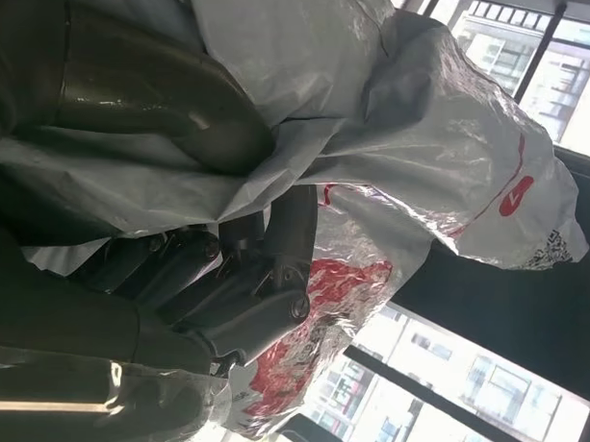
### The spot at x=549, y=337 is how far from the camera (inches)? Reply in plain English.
I'd say 11.0 inches.

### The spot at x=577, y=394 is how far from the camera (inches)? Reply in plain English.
I'd say 10.6 inches.

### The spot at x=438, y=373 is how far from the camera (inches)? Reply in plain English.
I'd say 111.8 inches.

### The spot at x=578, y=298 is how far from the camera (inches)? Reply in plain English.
I'd say 11.2 inches.

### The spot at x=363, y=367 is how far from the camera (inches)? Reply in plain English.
I'd say 114.2 inches.

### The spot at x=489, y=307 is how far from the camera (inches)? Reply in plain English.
I'd say 11.5 inches.

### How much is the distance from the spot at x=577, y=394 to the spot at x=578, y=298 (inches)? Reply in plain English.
Straight line: 2.4 inches.

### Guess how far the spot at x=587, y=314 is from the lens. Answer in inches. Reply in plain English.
The depth is 11.1 inches.

